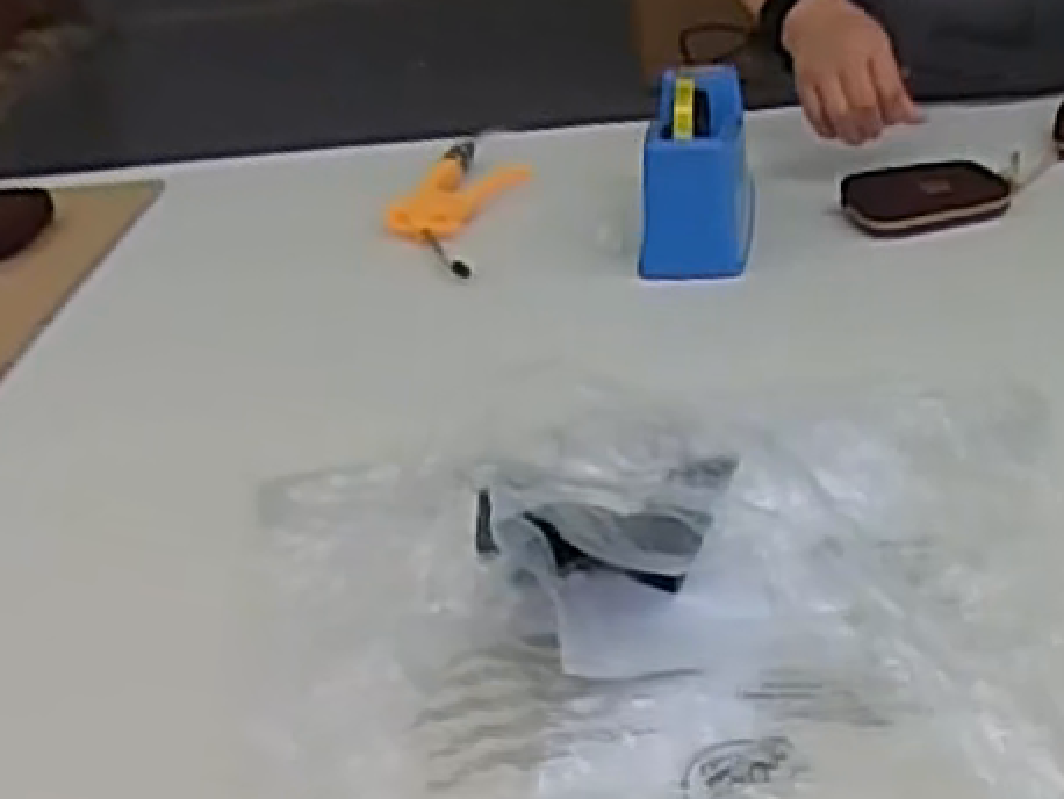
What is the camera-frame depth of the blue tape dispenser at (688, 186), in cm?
108.9
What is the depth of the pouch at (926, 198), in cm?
110.6
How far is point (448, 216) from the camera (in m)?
1.151
